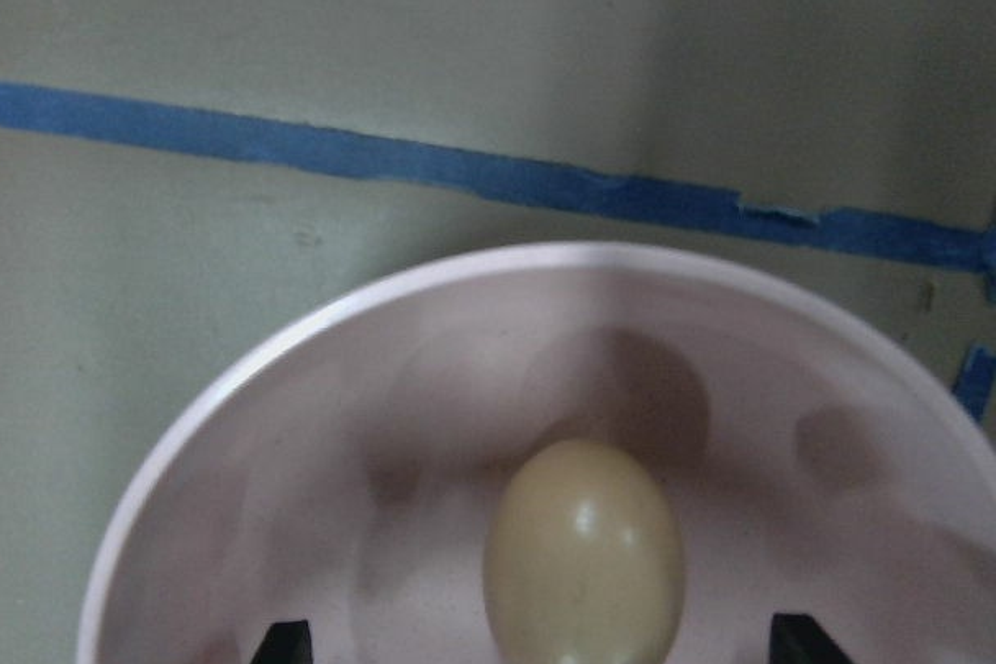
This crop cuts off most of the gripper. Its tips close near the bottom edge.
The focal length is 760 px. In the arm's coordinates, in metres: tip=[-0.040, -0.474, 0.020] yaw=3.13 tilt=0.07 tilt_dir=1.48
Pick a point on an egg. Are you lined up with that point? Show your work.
Egg: at (585, 579)
Going straight down, the gripper lands at: (535, 639)
Offset right in the picture: about 0.009 m
Offset up in the picture: about 0.018 m
Picture right, in the arm's axes = (cos(yaw), sin(yaw)) = (cos(3.13), sin(3.13)) = (-1.000, 0.012)
Picture up, in the arm's axes = (-sin(yaw), cos(yaw)) = (-0.012, -1.000)
Move = offset right * picture right + offset up * picture up = 0.009 * (-1.000, 0.012) + 0.018 * (-0.012, -1.000) = (-0.009, -0.018) m
New position = tip + move = (-0.040, -0.474) + (-0.009, -0.018) = (-0.049, -0.492) m
Distance to move = sqrt((-0.009)^2 + (-0.018)^2) = 0.02012 m
Lined up (within 0.02 m)? 0.02012 >= 0.02, so no
